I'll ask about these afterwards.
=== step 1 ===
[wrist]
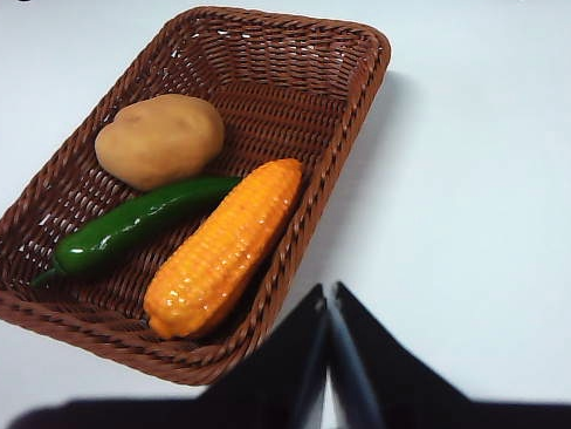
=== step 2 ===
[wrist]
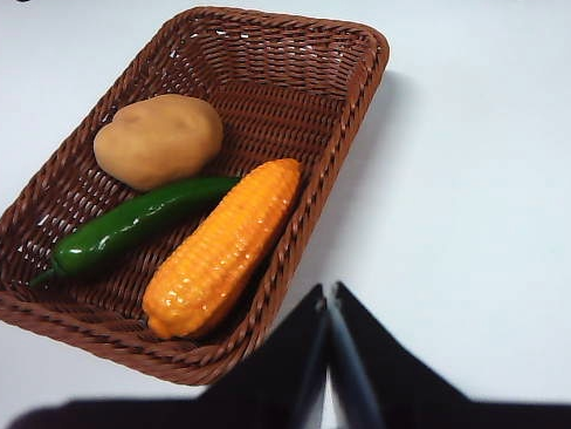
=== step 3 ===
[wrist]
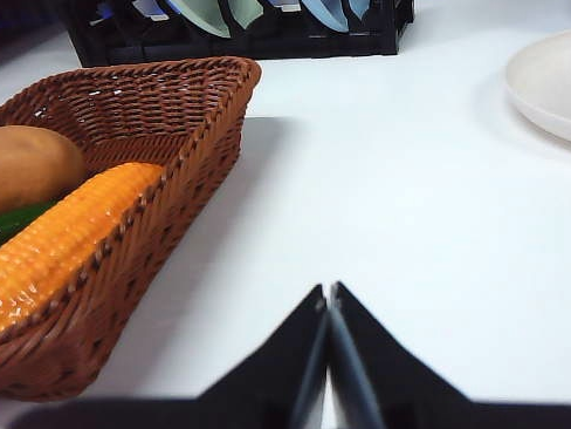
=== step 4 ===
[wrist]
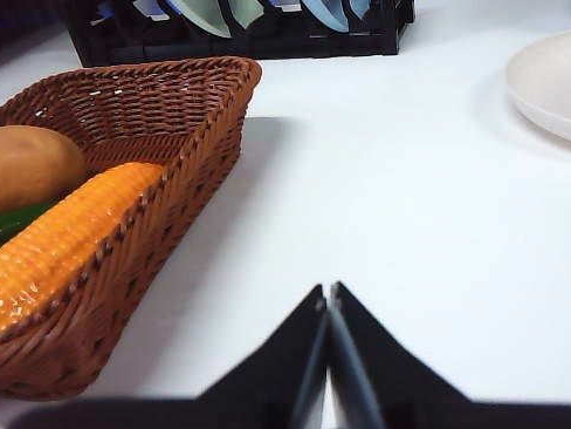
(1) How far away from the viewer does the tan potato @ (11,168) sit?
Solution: around 13.0 in
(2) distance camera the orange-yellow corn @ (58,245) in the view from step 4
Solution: around 10.5 in
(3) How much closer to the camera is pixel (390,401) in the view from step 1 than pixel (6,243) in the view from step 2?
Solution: 10.4 in
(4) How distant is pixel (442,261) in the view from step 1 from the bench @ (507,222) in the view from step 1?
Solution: around 2.3 in
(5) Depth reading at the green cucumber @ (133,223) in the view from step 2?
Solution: around 14.1 in
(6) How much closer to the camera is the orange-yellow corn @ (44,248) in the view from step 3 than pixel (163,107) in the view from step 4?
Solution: 7.3 in
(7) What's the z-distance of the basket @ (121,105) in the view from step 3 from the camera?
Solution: around 18.1 in
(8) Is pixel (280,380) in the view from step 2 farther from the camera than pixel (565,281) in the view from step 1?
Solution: no
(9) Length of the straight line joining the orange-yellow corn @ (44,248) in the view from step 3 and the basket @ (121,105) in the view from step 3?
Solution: around 8.9 in
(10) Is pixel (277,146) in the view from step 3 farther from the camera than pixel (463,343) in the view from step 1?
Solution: yes
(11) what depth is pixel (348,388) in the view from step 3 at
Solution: around 3.9 in
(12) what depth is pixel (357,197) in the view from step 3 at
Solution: around 13.9 in
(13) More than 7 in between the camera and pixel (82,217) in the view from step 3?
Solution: yes
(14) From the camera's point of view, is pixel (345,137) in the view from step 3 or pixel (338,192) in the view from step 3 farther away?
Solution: pixel (345,137) in the view from step 3
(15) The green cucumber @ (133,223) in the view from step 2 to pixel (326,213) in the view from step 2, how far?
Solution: around 5.4 in
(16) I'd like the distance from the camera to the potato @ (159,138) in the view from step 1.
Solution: around 14.4 in
